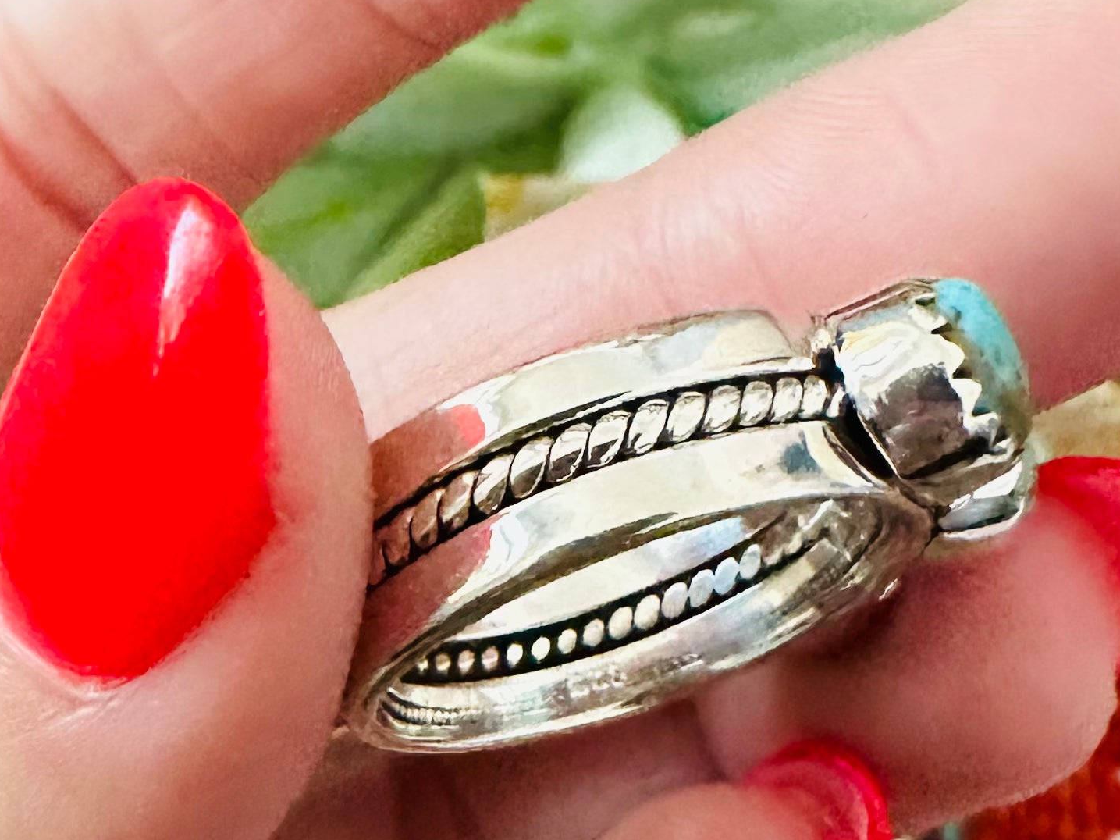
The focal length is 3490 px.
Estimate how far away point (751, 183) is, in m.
0.15
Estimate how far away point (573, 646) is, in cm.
13.6
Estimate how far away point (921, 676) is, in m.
0.15
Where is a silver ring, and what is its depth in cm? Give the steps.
Position in the image: (677, 510)
Edge pixels: (357, 655), (1018, 365)
Apparent span = sqrt((1018 - 357)**2 + (655 - 365)**2) = 722 px
Real span ~ 2.6 cm
Distance from the camera = focal length * real span / apparent span = 3490 * 2.6 / 722 = 12.6 cm
